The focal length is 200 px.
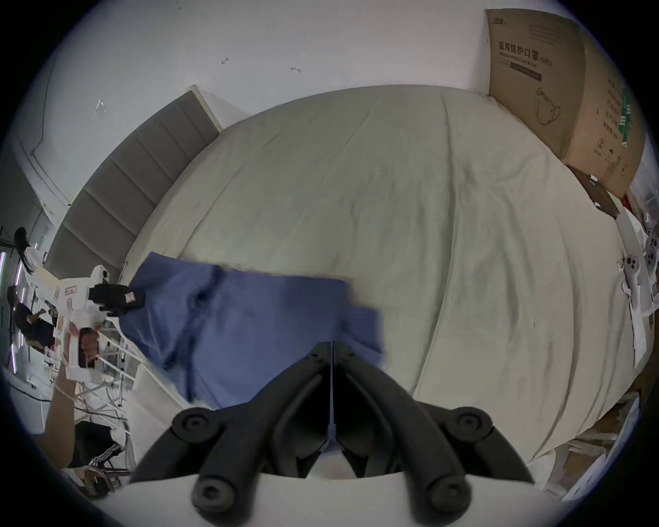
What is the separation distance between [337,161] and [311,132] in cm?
20.1

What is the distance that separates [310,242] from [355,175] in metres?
0.146

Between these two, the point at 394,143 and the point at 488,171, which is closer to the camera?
the point at 488,171

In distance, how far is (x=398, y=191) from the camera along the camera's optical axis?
26.6cm

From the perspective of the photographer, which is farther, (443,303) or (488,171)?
(488,171)

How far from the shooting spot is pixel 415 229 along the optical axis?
0.755 ft

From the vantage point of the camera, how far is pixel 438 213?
232 millimetres

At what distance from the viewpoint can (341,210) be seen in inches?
10.88

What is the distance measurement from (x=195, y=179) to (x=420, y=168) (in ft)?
2.302

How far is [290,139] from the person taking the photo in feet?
1.494

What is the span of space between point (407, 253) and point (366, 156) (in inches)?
8.74

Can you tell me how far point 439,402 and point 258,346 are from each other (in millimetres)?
204

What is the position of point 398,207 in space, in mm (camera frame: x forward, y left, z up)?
(253, -96, 78)

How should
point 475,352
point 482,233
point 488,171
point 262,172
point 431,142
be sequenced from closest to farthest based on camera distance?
point 475,352 → point 482,233 → point 488,171 → point 431,142 → point 262,172

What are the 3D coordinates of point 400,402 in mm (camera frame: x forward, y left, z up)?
(51, -24, -46)

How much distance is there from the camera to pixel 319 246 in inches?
10.08

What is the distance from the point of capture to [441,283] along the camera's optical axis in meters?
0.190

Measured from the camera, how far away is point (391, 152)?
31.8 centimetres

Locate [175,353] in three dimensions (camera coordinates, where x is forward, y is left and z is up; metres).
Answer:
(0.231, 0.250, -0.146)

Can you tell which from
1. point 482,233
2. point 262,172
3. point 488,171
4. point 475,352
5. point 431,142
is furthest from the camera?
point 262,172

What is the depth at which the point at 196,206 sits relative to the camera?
43.2 cm

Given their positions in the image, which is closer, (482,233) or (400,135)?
(482,233)

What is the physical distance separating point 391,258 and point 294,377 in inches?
7.19
